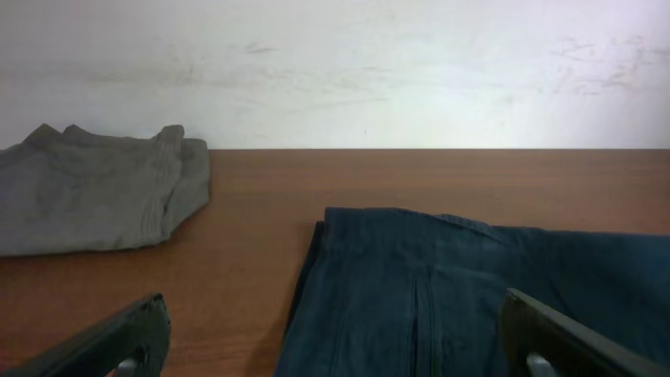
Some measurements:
Operator: Measure how far the spot at (638, 86) and the spot at (561, 162) are from each other. Answer in centimeters.
Robot: approximately 21.2 cm
Operator: Which one is farther, camera-wise: the spot at (638, 86) or the spot at (155, 248)?
Robot: the spot at (638, 86)
Operator: Quick sanity check: the spot at (561, 162) more than 40 cm out from the camera?
Robot: yes
Operator: Depth to the spot at (268, 126), please. Answer in centimeters.
Robot: approximately 60.2 cm
Operator: I'd like to know how much farther the spot at (633, 57) is than the spot at (653, 342) from where the camera is. Answer in centimeters.
Robot: approximately 32.1 cm
Operator: Looking at this photo, what's the depth of the spot at (476, 169) in centimeters?
Robot: approximately 59.2 cm
